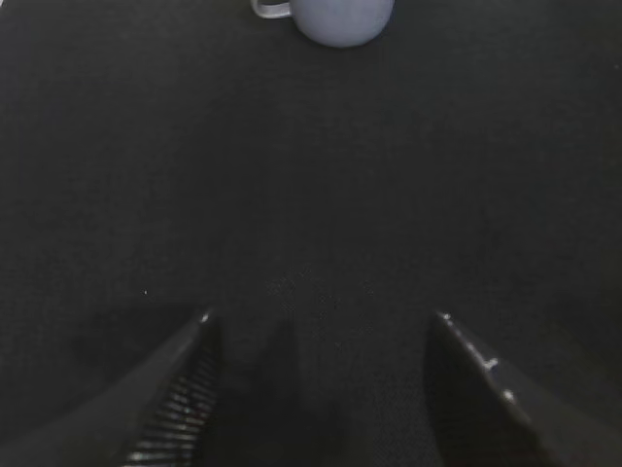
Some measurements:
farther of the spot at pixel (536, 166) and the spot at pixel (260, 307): The spot at pixel (536, 166)
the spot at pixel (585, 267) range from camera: 30 centimetres
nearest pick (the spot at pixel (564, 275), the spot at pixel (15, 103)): The spot at pixel (564, 275)
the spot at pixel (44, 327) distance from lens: 28 centimetres
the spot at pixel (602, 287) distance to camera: 29 centimetres
